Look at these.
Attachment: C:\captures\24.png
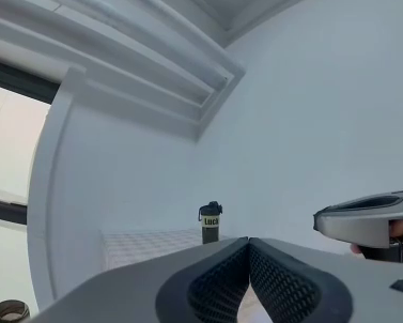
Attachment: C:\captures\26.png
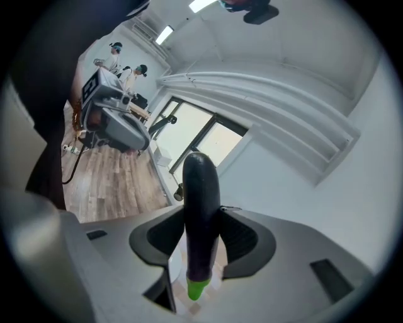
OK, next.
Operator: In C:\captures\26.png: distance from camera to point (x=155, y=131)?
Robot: I'd estimate 2022 millimeters.
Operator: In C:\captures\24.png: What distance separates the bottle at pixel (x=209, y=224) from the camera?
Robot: The camera is 722 millimeters from the bottle at pixel (x=209, y=224).
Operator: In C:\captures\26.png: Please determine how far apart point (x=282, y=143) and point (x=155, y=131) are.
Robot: It comes to 2376 millimeters.
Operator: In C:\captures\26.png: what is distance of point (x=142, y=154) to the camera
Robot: Its depth is about 2152 millimeters.
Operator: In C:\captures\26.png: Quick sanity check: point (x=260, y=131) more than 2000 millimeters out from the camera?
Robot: No.
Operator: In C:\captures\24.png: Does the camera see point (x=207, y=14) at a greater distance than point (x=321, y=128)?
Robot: Yes.
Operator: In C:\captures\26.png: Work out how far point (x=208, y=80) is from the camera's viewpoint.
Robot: Approximately 1458 millimeters.
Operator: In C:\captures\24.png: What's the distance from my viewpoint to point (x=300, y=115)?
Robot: Depth: 679 millimeters.
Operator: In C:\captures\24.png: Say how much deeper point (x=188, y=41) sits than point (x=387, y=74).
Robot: Around 583 millimeters, I think.
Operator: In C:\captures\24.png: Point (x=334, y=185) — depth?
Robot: Maybe 505 millimeters.
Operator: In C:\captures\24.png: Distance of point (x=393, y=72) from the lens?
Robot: It's roughly 299 millimeters from the lens.
